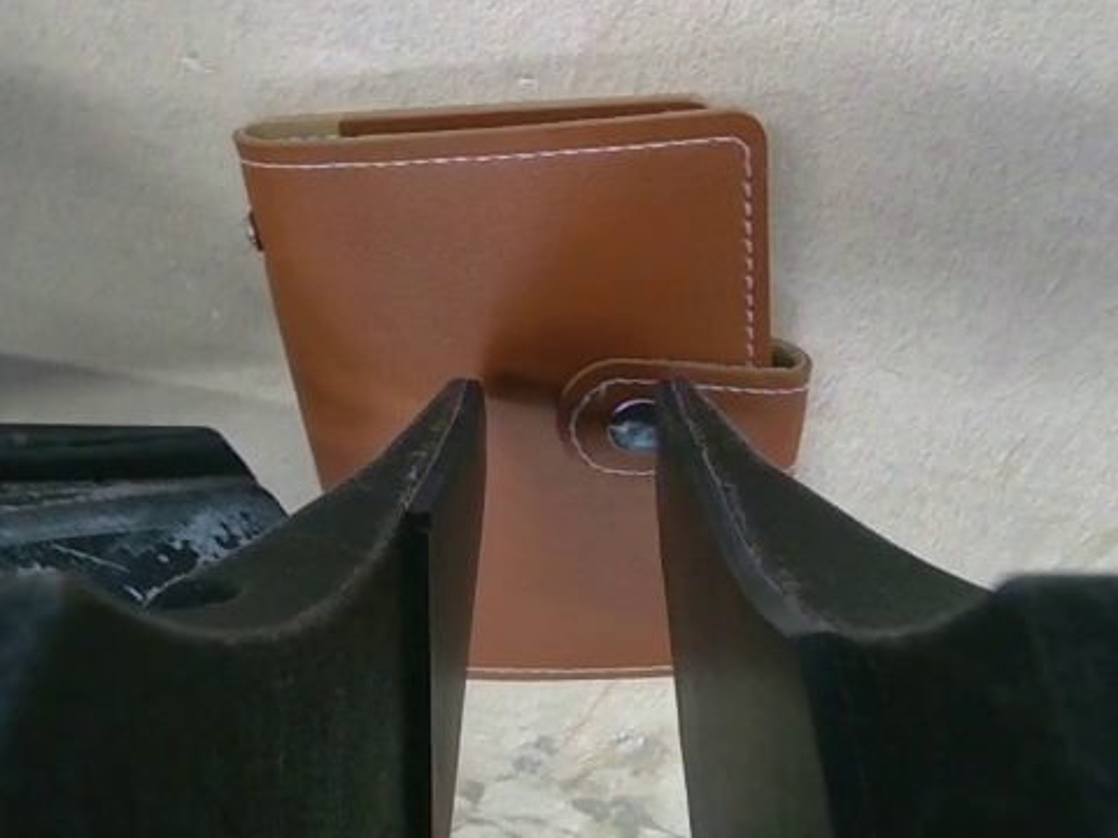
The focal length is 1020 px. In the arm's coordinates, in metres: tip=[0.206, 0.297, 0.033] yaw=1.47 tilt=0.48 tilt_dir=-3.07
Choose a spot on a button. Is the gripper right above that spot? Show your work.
Button: pixel (632, 420)
Where the gripper would land: (576, 353)
Offset right in the picture ≈ 0.009 m
Offset up in the picture ≈ -0.011 m
Picture right, in the arm's axes = (cos(yaw), sin(yaw)) = (cos(1.47), sin(1.47)) = (0.101, 0.995)
Picture up, in the arm's axes = (-sin(yaw), cos(yaw)) = (-0.995, 0.101)
Move = offset right × picture right + offset up × picture up = 0.009 × (0.101, 0.995) + (-0.011) × (-0.995, 0.101) = (0.012, 0.008) m
Target = tip + move = (0.206, 0.297) + (0.012, 0.008) = (0.218, 0.305) m
Length of the move = √(0.012² + 0.008²) = 0.014 m
Lined up (within 0.02 m)? 0.014 < 0.02, so yes
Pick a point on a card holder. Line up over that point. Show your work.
Card holder: pixel (527, 257)
Where the gripper would land: (576, 353)
Offset right in the picture ≈ -0.008 m
Offset up in the picture ≈ 0.016 m
Picture right, in the arm's axes = (cos(yaw), sin(yaw)) = (cos(1.47), sin(1.47)) = (0.101, 0.995)
Picture up, in the arm's axes = (-sin(yaw), cos(yaw)) = (-0.995, 0.101)
Move = offset right × picture right + offset up × picture up = -0.008 × (0.101, 0.995) + 0.016 × (-0.995, 0.101) = (-0.017, -0.006) m
Target = tip + move = (0.206, 0.297) + (-0.017, -0.006) = (0.189, 0.291) m
Length of the move = √((-0.017)² + (-0.006)²) = 0.018 m
Lined up already (within 0.02 m)? 0.018 < 0.02, so yes
